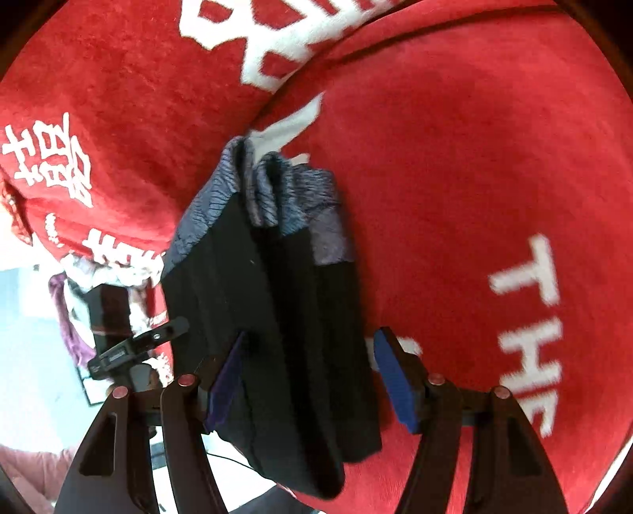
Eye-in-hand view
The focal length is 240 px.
- If you stretched a string from pixel (352, 124) straight to pixel (333, 68), how long would it be?
A: 0.6 in B: 1.2 in C: 2.3 in D: 0.3 in
- C
- Is pixel (183, 227) more distant from the camera than 3 in?
A: Yes B: No
- A
- Give me the range from the camera to pixel (277, 126).
A: 4.0 in B: 2.3 in C: 7.0 in D: 12.1 in
- C
- For this image, determine the depth of pixel (464, 278).
A: 1.8 in B: 14.3 in C: 3.6 in D: 7.1 in
- C
- I need to know: is pixel (333, 68) over 10 in from the camera?
A: No B: Yes
- A
- If you measured from the camera, would pixel (167, 172) or pixel (431, 227) be closer?
A: pixel (431, 227) B: pixel (167, 172)
- A
- Depth to pixel (352, 124), please.
A: 9.6 in B: 5.2 in C: 17.8 in D: 32.8 in
- B
